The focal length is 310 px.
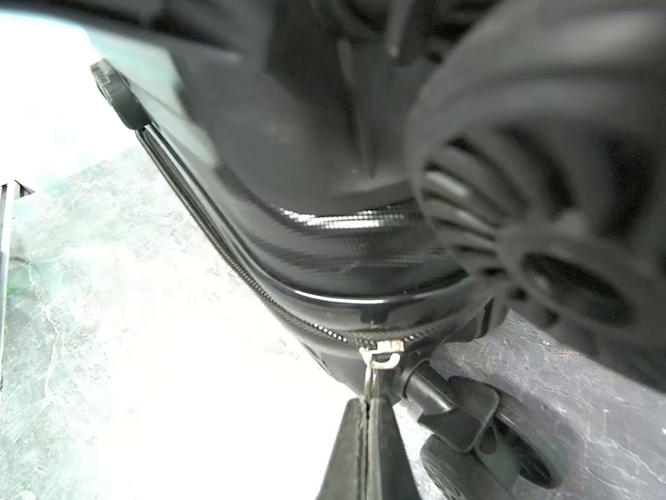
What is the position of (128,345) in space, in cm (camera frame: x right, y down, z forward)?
(-17.2, 7.6, 28.2)

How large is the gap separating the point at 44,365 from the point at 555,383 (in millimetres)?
399

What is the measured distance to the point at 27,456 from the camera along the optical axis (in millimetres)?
238

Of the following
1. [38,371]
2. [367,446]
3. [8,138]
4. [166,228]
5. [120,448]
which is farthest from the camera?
[8,138]

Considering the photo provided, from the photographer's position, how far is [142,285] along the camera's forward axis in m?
0.332

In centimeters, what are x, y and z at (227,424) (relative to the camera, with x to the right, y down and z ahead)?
(-6.8, 10.8, 21.3)

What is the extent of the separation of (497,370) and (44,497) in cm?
29.8

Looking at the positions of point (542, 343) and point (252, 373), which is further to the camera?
point (252, 373)

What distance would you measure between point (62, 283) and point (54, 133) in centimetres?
34.3

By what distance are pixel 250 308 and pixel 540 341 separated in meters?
0.225

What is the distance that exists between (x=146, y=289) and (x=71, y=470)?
14.5 centimetres

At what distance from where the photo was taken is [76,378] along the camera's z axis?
0.273 m

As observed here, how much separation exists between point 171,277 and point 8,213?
0.381 metres

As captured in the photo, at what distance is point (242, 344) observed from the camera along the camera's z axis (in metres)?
0.252

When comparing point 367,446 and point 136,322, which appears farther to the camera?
point 136,322

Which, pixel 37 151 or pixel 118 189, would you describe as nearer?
pixel 118 189

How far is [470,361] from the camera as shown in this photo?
0.193 metres

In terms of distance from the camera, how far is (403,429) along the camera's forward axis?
17.9 cm

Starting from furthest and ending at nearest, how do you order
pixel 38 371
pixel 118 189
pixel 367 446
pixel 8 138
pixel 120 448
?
pixel 8 138 → pixel 118 189 → pixel 38 371 → pixel 120 448 → pixel 367 446

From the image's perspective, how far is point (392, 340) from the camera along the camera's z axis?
116mm

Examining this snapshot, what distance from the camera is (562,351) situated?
7.13 inches

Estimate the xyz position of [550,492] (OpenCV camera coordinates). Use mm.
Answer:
(110, 114, 142)

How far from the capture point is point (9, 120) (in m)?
0.538
